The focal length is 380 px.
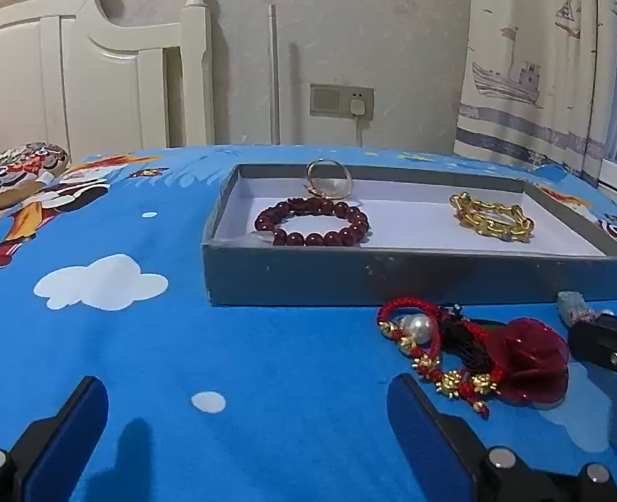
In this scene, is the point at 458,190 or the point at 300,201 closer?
the point at 300,201

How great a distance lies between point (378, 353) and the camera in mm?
159

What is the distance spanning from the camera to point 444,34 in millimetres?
922

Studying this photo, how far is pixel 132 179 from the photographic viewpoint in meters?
0.396

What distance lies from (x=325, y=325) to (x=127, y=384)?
0.301 feet

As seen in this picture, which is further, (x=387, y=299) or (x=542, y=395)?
(x=387, y=299)

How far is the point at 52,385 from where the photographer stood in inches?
4.82

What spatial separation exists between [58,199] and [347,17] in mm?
893

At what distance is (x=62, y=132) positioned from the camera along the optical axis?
0.930 metres

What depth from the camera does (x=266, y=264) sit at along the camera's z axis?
0.175 metres

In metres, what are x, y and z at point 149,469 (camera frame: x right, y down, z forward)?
(-0.048, 0.069, 0.098)

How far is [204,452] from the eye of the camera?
0.107 m

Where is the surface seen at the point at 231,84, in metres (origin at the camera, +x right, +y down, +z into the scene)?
(-0.195, -0.457, 0.960)

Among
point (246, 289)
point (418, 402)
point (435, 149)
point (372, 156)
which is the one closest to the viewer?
point (418, 402)

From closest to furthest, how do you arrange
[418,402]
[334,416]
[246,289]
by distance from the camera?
[418,402], [334,416], [246,289]

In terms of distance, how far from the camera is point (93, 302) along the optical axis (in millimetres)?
179

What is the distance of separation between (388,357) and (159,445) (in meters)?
0.098

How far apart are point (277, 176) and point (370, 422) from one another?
24.2 cm

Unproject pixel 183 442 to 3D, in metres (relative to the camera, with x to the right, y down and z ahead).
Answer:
(-0.040, 0.063, 0.110)

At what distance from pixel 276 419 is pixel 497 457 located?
7.8cm

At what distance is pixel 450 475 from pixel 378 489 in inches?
1.43

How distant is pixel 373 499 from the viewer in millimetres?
96

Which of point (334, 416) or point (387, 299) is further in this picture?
point (387, 299)
